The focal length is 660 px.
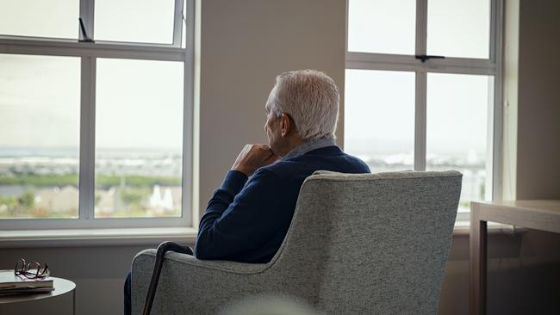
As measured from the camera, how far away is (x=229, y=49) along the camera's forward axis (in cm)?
337

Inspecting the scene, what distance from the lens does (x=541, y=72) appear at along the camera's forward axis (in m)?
3.90

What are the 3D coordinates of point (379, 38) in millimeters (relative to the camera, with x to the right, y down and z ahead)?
(584, -700, 3896)

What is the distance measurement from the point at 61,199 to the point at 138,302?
1.41 meters

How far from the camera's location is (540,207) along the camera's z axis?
10.2 ft

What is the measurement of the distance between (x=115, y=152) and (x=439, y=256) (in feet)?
6.75

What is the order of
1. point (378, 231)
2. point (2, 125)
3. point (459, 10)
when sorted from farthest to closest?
point (459, 10) > point (2, 125) > point (378, 231)

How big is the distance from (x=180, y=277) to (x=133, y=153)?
1.59 metres

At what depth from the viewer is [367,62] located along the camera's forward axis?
12.7 ft

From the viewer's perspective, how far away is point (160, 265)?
2.09 m

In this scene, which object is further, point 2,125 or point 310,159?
point 2,125

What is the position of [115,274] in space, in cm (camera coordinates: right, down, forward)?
(-81, 57, 324)

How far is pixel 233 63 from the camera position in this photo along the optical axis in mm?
3381

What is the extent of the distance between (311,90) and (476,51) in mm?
2295

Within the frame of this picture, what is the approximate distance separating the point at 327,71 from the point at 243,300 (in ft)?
6.17

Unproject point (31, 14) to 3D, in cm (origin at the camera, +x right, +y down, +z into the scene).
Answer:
(-127, -73, 339)

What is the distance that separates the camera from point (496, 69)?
4055 millimetres

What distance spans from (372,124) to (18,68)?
6.41 feet

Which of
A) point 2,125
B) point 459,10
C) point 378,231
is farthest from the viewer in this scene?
point 459,10

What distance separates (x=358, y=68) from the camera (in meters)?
3.85

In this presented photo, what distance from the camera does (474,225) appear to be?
3449 millimetres

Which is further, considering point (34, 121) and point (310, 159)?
point (34, 121)

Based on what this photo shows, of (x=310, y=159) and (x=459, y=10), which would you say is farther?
(x=459, y=10)
